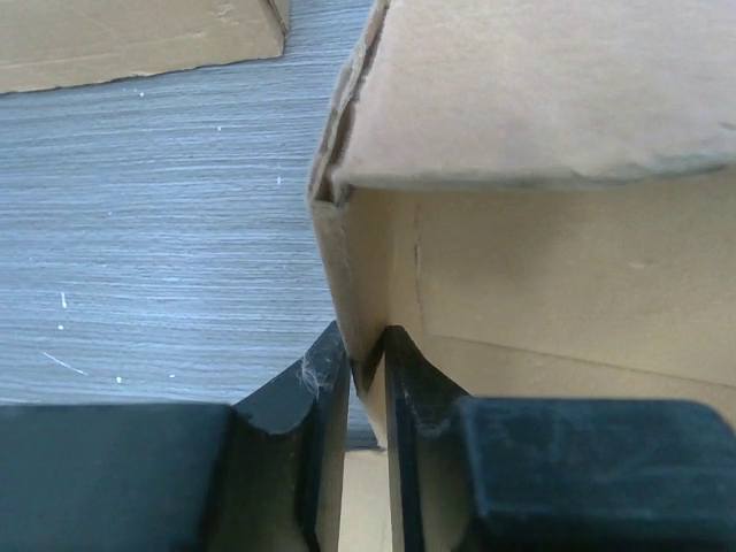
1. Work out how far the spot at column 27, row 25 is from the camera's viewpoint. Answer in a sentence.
The estimated depth of the spot at column 27, row 25 from the camera is 26.6cm.
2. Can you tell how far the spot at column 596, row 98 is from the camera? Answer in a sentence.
In this image, the depth of the spot at column 596, row 98 is roughly 10.2cm.
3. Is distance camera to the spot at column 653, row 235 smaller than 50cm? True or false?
True
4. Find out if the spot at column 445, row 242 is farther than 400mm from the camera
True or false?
False
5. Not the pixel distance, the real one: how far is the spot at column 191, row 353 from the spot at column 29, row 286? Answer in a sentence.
The estimated distance from the spot at column 29, row 286 to the spot at column 191, row 353 is 12.9cm.
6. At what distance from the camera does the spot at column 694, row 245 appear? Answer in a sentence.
The estimated depth of the spot at column 694, row 245 from the camera is 20.8cm.
